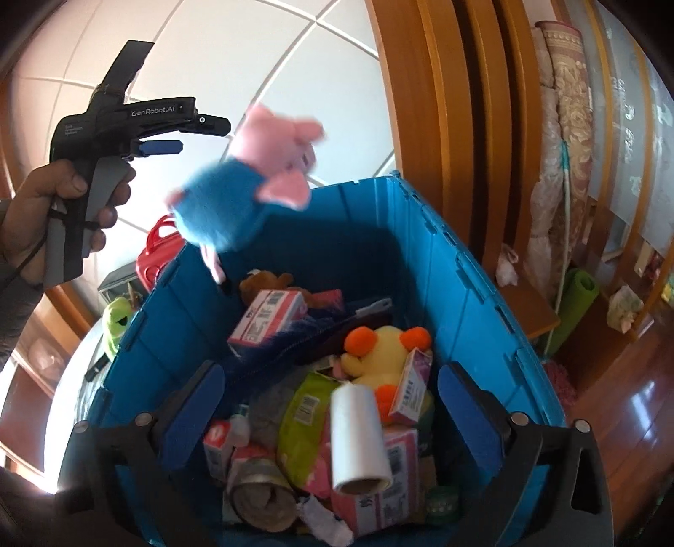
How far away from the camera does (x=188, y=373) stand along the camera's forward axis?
329mm

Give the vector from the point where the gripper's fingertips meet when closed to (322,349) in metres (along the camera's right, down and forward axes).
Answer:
(-0.020, 0.051, 0.237)

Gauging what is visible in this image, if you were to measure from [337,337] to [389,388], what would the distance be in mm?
107

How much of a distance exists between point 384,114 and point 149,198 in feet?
2.63

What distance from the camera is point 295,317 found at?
0.40 meters

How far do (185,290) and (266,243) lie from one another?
24.5 cm

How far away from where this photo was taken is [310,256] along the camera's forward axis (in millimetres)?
596

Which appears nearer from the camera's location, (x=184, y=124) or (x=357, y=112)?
(x=184, y=124)

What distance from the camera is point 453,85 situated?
469 millimetres

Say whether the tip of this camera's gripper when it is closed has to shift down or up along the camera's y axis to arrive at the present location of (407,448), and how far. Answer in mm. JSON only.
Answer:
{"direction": "down", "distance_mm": 132}

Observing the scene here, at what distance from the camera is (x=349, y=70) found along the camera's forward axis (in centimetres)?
55.0

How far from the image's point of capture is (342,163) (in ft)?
2.42

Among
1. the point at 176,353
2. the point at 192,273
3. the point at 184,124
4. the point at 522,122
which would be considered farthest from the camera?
the point at 522,122

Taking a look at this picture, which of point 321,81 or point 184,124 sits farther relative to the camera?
point 321,81

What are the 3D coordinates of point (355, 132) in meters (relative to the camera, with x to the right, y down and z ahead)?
(0.059, -0.461, 0.679)

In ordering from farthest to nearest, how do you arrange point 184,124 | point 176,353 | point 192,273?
point 192,273 > point 176,353 > point 184,124

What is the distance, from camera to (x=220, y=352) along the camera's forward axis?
0.42 m

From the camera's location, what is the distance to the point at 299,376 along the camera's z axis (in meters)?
0.34

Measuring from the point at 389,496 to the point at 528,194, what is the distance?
96.2 cm

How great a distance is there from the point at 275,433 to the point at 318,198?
0.44m

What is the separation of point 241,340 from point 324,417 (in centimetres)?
16.9

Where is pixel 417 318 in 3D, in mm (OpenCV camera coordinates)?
(138, 52, 427)

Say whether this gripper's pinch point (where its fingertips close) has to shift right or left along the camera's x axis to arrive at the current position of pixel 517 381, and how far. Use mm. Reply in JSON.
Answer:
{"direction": "right", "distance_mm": 130}

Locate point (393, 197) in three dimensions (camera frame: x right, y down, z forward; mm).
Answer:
(114, -178, 490)

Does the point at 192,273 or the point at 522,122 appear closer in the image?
the point at 192,273

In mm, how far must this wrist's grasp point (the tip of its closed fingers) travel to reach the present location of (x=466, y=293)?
167

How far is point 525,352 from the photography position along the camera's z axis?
14.9 cm
